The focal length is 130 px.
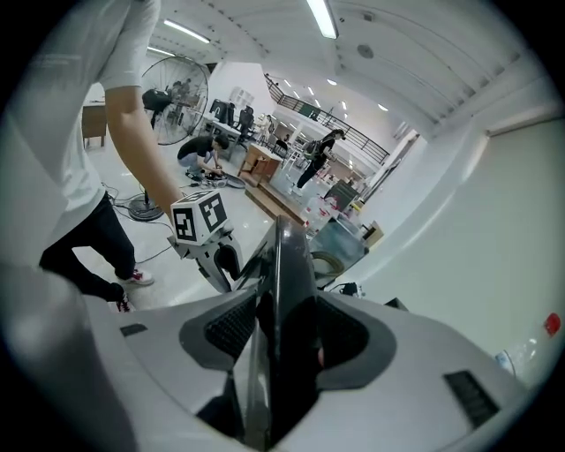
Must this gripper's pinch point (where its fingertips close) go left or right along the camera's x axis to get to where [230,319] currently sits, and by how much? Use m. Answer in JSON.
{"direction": "left", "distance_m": 0.029}

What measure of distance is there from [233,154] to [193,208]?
152.97 inches

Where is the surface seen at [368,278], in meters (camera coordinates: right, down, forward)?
(0.872, 0.546, 1.226)

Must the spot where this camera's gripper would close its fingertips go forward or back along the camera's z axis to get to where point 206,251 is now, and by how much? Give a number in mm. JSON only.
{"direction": "forward", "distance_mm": 109}

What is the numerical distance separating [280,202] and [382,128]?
5.993 meters

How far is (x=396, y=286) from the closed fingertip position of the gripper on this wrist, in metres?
1.193

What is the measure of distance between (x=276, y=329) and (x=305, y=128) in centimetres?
780.1

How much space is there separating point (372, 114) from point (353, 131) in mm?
1261

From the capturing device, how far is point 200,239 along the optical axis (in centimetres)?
17.9

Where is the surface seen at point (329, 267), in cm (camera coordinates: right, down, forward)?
(39.8, 37.5, 115.7)

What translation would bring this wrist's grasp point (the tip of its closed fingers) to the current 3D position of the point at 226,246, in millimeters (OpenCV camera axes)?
(-118, -12, 155)

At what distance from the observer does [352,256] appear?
126.9 cm

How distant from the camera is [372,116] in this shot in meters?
4.077

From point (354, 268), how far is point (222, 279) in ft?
4.645

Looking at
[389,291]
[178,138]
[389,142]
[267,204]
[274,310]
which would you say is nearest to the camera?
[274,310]

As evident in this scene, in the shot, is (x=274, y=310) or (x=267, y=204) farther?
(x=267, y=204)

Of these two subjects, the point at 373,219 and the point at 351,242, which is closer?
the point at 351,242

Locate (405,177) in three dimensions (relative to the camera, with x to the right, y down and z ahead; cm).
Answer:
(191.0, -78.8, 162.7)

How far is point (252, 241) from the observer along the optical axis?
5.373 feet

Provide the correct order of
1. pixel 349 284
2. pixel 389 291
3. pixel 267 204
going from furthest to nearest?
pixel 267 204, pixel 349 284, pixel 389 291

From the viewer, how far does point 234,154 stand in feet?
10.755

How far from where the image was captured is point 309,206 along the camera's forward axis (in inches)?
90.63

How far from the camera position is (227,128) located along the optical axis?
8.702ft

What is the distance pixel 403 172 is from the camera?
6.101 feet

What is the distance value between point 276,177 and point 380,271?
9.966 ft

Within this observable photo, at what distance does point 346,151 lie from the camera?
5.537 metres

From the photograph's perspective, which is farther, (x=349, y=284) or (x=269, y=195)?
(x=269, y=195)
